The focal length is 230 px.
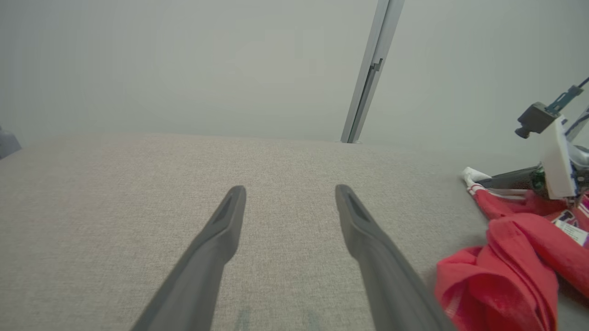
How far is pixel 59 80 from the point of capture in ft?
1.77

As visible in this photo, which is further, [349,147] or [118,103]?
[118,103]

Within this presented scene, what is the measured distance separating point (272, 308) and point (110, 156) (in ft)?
0.96

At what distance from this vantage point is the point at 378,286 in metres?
0.06

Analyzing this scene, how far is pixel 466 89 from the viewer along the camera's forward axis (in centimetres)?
73.0

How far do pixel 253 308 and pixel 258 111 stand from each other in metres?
0.57

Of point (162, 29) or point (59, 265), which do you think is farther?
point (162, 29)

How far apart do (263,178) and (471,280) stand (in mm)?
220

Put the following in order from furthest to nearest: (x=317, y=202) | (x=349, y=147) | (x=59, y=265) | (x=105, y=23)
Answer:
(x=105, y=23) → (x=349, y=147) → (x=317, y=202) → (x=59, y=265)

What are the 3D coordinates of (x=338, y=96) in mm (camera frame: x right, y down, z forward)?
(137, -194, 685)

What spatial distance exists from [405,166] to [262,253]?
0.928ft

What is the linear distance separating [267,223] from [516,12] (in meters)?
0.92

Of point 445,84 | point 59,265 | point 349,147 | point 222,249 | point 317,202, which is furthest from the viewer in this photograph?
point 445,84

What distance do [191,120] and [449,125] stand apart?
33.87 inches

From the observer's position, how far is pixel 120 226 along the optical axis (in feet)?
0.66

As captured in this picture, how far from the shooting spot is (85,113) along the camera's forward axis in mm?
591

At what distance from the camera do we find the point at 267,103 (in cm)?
66.2

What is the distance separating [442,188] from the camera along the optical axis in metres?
0.33

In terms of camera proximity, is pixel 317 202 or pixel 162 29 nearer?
pixel 317 202

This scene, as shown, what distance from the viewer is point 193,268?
64 millimetres

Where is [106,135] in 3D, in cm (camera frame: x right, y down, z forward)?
(-30.3, -4.1, 36.3)

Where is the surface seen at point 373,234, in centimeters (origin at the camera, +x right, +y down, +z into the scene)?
(2.7, 2.4, 7.5)

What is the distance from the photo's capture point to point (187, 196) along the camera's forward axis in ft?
0.80
